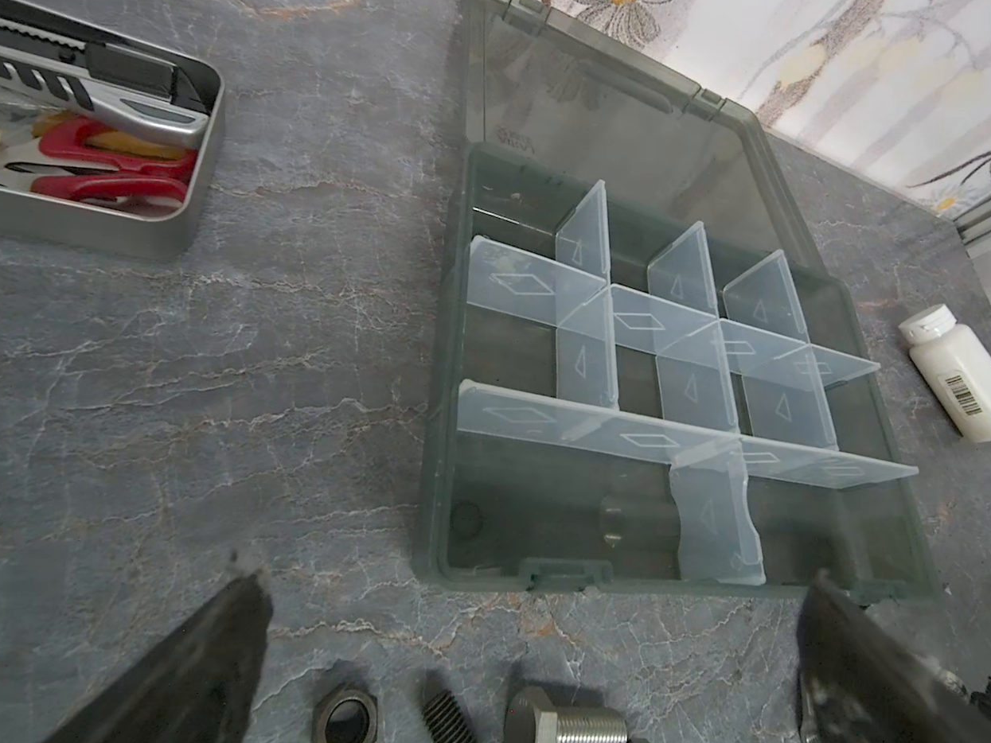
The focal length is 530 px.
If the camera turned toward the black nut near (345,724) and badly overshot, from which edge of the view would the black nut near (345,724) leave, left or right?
right
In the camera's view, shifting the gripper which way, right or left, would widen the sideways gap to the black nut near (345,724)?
right
